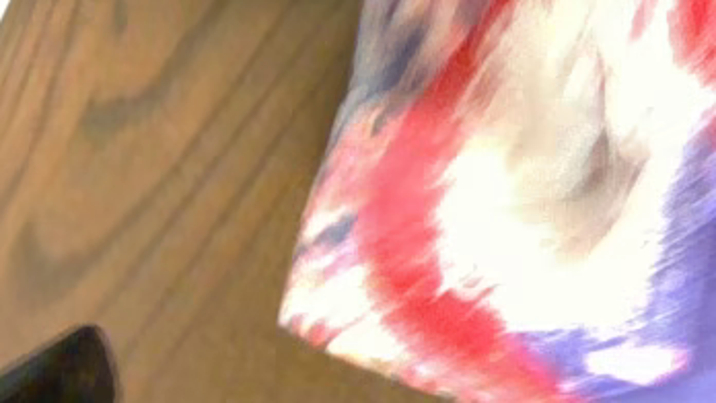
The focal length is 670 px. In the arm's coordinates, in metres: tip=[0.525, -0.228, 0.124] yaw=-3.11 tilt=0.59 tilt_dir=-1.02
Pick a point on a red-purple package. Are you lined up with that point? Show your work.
Red-purple package: pixel (573, 206)
Where the gripper would land: (510, 296)
Error right in the image: about 0.016 m
Error up in the image: about 0.022 m
Image right, in the arm's axes = (cos(yaw), sin(yaw)) = (cos(-3.11), sin(-3.11)) = (-1.000, -0.032)
Image up, in the arm's axes = (-sin(yaw), cos(yaw)) = (0.032, -1.000)
Move = error right * image right + error up * image up = 0.016 * (-1.000, -0.032) + 0.022 * (0.032, -1.000) = (-0.015, -0.023) m
New position = tip + move = (0.525, -0.228) + (-0.015, -0.023) = (0.510, -0.251) m
Distance to move = sqrt((-0.015)^2 + (-0.023)^2) = 0.027 m
Lined up (within 0.02 m)? 0.027 >= 0.02, so no
